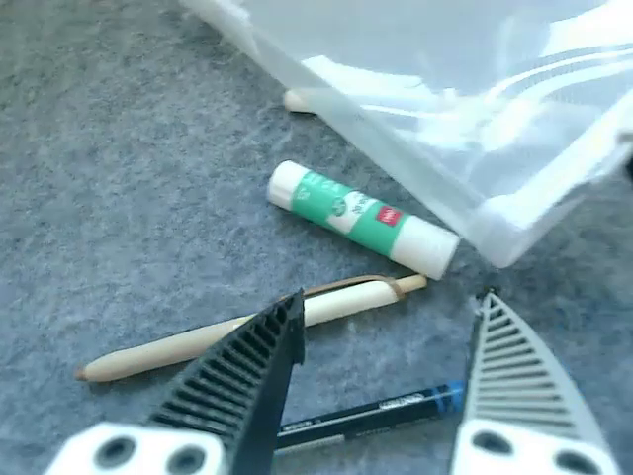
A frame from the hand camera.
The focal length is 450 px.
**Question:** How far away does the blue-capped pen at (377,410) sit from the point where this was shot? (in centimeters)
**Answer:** The depth of the blue-capped pen at (377,410) is 15.7 cm.

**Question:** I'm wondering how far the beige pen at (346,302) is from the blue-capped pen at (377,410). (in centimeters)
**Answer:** distance from the blue-capped pen at (377,410) to the beige pen at (346,302) is roughly 4.0 cm

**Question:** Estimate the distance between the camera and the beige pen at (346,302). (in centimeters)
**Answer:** In this image, the depth of the beige pen at (346,302) is roughly 17.4 cm.

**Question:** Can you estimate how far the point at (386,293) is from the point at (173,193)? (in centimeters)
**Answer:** The estimated distance from the point at (386,293) to the point at (173,193) is 11.1 cm.

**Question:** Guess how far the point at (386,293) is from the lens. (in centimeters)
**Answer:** Seen from the camera, the point at (386,293) lies at a depth of 17.3 cm.

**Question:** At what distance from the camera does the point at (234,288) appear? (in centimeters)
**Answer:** In this image, the depth of the point at (234,288) is roughly 18.9 cm.

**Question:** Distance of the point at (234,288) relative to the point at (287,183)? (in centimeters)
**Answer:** The distance separating the point at (287,183) and the point at (234,288) is roughly 5.0 cm.

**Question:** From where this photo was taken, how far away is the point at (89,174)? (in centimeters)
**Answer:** Along the camera's viewing axis, the point at (89,174) is 22.4 cm out.

